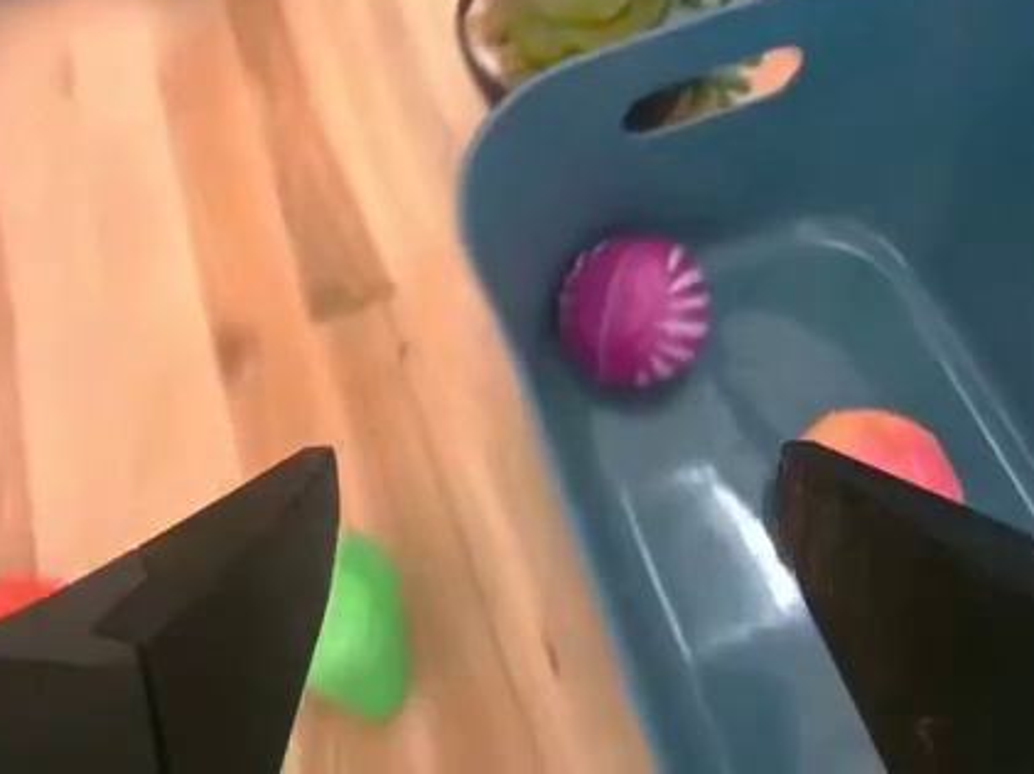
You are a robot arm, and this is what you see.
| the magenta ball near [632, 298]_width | 5.2 cm. |
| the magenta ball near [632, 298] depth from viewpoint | 27.2 cm. |
